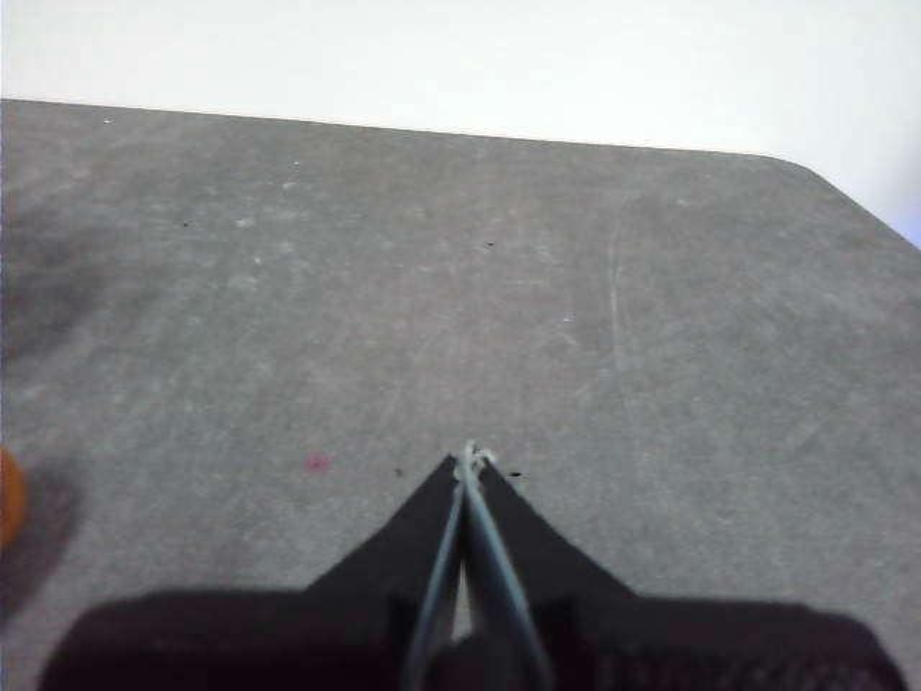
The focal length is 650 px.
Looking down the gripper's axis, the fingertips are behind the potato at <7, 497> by 8.0 centimetres.
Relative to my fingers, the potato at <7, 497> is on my left.
